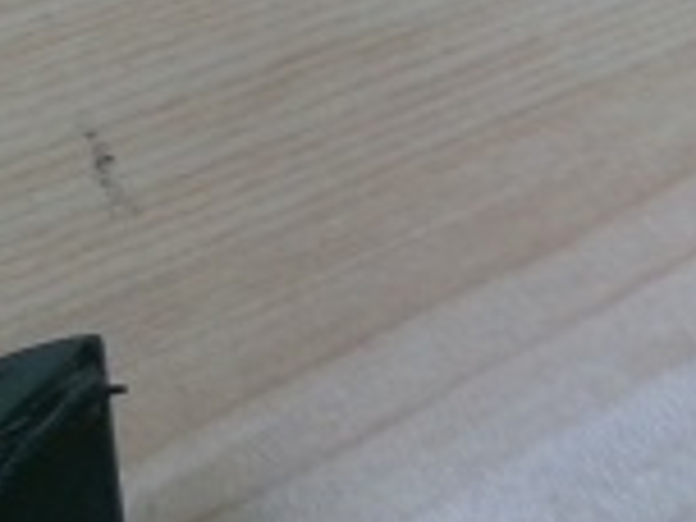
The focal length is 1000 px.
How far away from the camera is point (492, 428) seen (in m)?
0.117

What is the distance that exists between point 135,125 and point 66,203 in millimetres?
15

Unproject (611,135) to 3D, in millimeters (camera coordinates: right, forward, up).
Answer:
(36, 135, 17)

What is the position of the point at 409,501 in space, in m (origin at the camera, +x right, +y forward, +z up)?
(0.007, 0.114, -0.028)

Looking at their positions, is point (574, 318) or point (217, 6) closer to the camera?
point (574, 318)

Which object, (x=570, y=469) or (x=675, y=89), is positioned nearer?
(x=570, y=469)

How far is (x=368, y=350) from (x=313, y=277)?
1.3 centimetres

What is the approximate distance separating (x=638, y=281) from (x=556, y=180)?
0.060 ft

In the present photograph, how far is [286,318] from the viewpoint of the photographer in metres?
0.127

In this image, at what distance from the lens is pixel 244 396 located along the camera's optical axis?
12.2 cm

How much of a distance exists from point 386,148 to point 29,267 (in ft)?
0.163

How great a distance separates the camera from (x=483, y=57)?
14.4 cm

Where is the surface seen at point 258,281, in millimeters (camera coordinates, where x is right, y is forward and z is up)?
(-11, 130, -3)

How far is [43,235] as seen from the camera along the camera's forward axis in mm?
137

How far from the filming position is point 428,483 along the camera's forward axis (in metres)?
0.115

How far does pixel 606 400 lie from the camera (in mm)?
117

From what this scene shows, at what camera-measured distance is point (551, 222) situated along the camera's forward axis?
0.426 ft

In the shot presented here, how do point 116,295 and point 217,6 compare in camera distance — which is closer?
point 116,295

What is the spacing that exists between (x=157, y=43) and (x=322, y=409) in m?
0.063

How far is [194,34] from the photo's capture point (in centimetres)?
15.1

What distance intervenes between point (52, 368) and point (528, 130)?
0.077 meters
